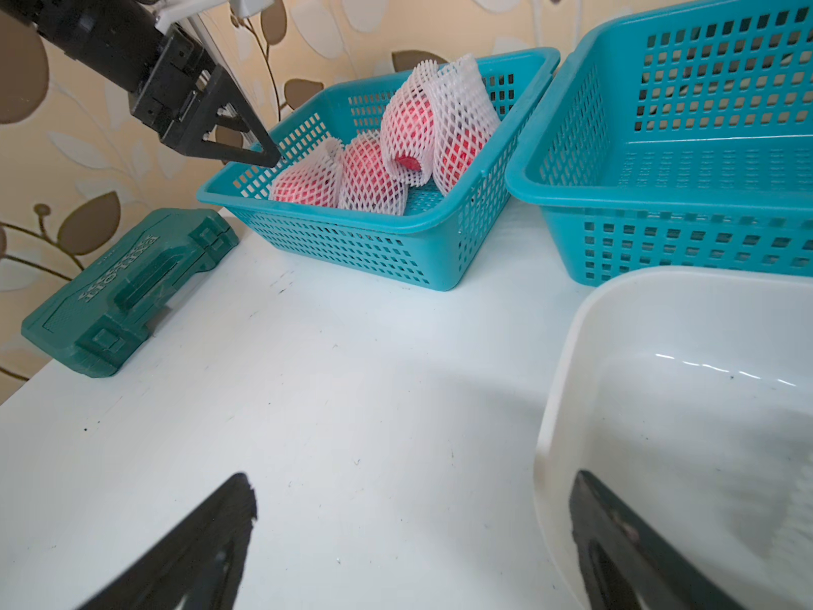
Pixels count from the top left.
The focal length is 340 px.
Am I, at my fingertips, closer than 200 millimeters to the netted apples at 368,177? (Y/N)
N
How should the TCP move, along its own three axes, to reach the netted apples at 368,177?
43 millimeters left / 32 millimeters up / 334 millimeters forward
